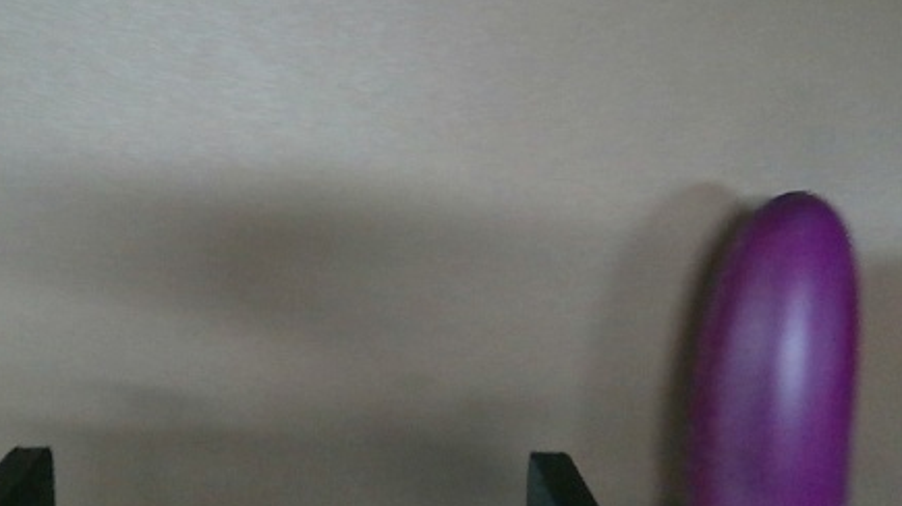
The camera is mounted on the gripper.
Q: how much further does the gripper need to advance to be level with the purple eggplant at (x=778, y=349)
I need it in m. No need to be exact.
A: 0.04 m
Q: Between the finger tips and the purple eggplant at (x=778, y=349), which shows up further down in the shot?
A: the finger tips
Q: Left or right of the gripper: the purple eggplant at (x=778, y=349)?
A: right
